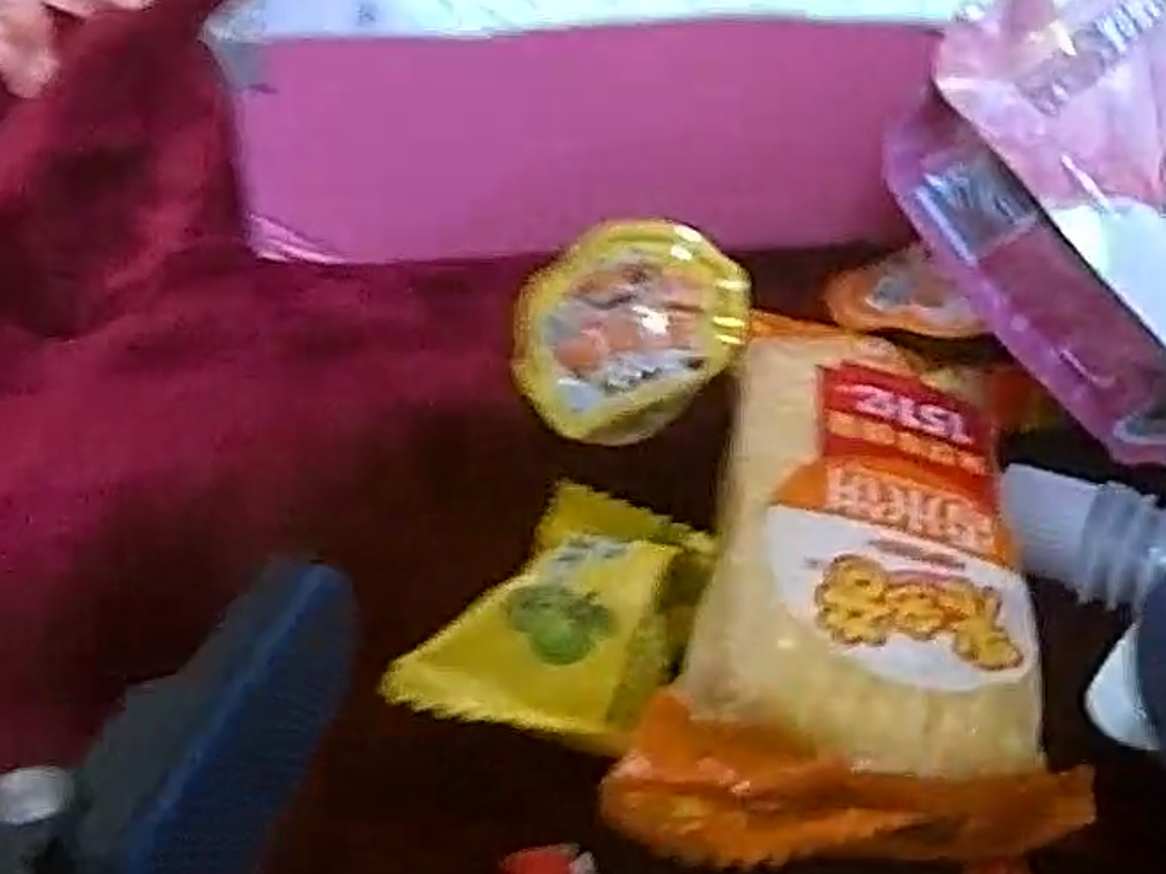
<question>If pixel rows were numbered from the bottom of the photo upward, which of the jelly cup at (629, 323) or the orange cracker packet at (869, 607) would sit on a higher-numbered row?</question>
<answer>the jelly cup</answer>
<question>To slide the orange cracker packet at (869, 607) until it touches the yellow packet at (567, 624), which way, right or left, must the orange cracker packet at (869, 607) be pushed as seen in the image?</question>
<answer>left</answer>
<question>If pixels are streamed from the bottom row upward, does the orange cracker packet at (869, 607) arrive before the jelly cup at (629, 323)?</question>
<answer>yes</answer>
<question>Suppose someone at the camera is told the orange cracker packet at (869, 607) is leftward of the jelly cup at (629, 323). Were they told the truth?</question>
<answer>no</answer>
